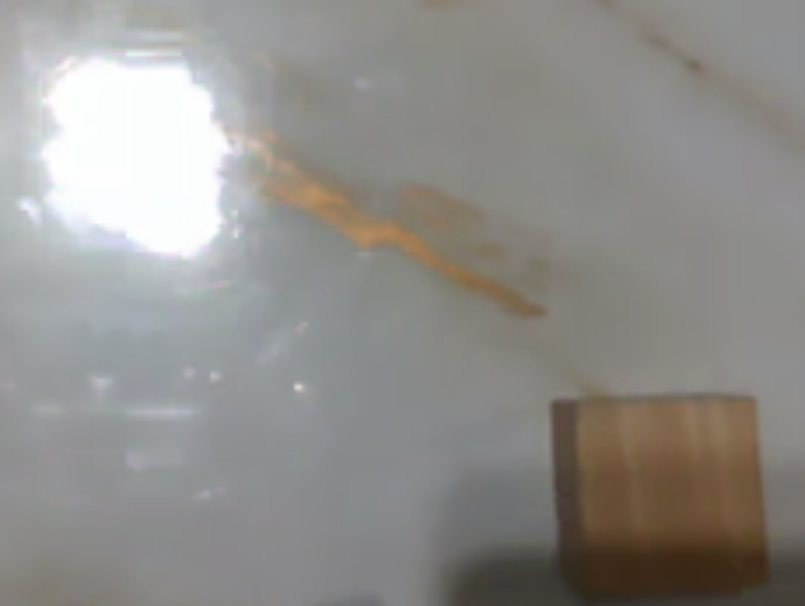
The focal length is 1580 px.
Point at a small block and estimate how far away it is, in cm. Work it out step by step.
Position in the image: (656, 457)
Edges: (654, 399), (664, 595)
Span in the image = √((664 − 654)² + (595 − 399)²) = 196 px
Actual span ≈ 3.1 cm
Depth = focal length × actual span / span in the image = 1580 × 3.1 / 196 = 25.0 cm
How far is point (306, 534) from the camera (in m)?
0.283
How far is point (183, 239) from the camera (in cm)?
28.7
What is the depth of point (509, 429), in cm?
28.5
